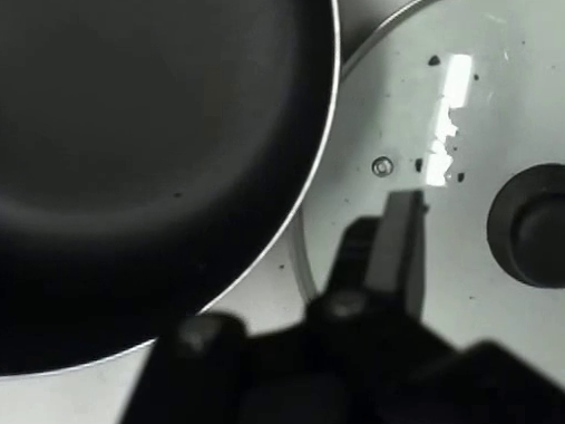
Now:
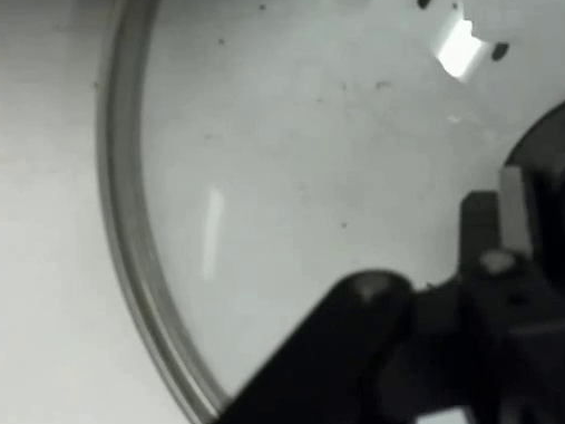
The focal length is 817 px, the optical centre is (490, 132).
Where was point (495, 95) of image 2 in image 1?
[469, 197]
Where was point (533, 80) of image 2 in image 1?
[483, 184]
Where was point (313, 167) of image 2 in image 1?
hidden
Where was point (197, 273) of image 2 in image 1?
hidden
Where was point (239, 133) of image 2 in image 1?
hidden
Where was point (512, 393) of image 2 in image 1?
on the gripper
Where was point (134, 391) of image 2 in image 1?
hidden
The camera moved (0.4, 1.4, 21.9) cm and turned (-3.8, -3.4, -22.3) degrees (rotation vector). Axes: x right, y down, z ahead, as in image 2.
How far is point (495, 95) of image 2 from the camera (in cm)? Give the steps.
Match in image 1: (469, 197)
Lens distortion: small
With the camera's turn undone = (469, 197) rotated by (3.8, 3.4, 22.3) degrees = (504, 141)
Shift in y = 141 − 95 = 46 px
Pixels from centre = 141 − 132 = 9 px
Depth = (focal length × move down − pixels from centre × move ahead) / shift = (817 × 1.4 − 9 × 21.9) / 46 = (1143.8 − 197.1) / 46 = 946.7 / 46 = 20.6 cm
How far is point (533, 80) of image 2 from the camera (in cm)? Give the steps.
Match in image 1: (483, 184)
Lens distortion: small
With the camera's turn undone = (483, 184) rotated by (3.8, 3.4, 22.3) degrees = (521, 134)
Shift in y = 134 − 80 = 54 px
Pixels from centre = 134 − 132 = 2 px
Depth = (focal length × move down − pixels from centre × move ahead) / shift = (817 × 1.4 − 2 × 21.9) / 54 = (1143.8 − 43.8) / 54 = 1100 / 54 = 20.4 cm
